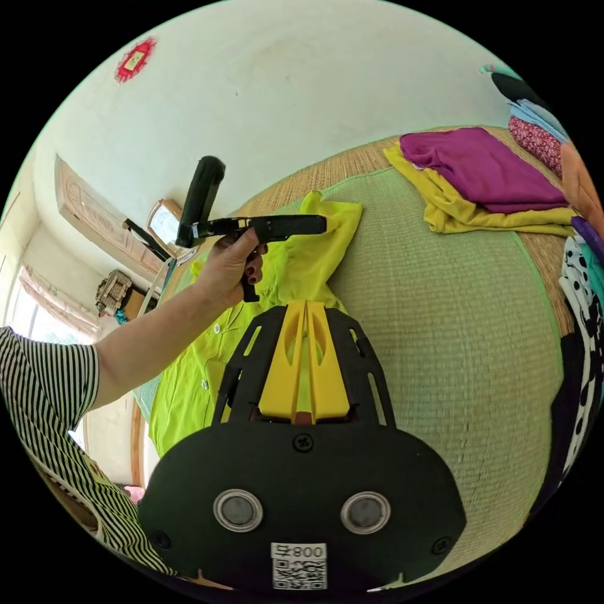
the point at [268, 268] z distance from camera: 13.8 inches.
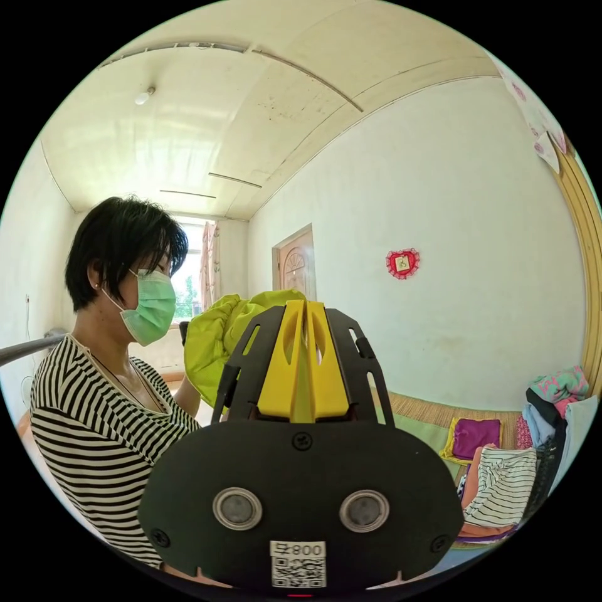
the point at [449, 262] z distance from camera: 48.2 inches.
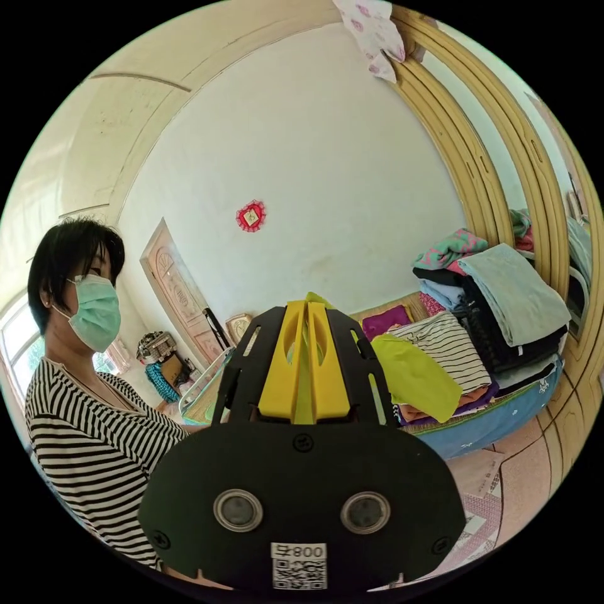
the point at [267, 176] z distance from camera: 56.3 inches.
